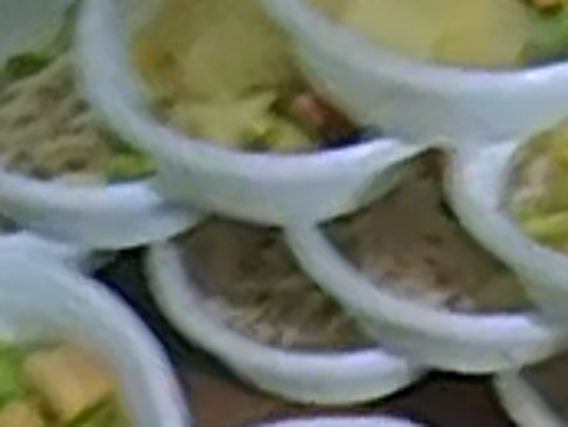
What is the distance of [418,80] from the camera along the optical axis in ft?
2.42

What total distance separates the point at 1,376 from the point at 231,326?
163 mm

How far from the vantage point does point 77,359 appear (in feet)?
2.50

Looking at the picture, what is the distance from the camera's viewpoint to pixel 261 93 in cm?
83.8

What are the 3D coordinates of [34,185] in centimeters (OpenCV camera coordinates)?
(-11.1, -1.2, 87.4)

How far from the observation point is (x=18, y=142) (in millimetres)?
906

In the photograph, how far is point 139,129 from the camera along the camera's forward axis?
2.661 feet

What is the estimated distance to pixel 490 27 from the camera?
30.28 inches

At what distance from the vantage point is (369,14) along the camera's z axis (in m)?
0.74

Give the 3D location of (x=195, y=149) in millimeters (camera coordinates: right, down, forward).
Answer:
(-36, -26, 804)

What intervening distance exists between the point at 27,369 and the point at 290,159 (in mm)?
135

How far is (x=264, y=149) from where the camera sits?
2.687 ft

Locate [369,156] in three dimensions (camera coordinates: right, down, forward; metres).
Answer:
(0.035, -0.024, 0.800)

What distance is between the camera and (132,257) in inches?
36.36
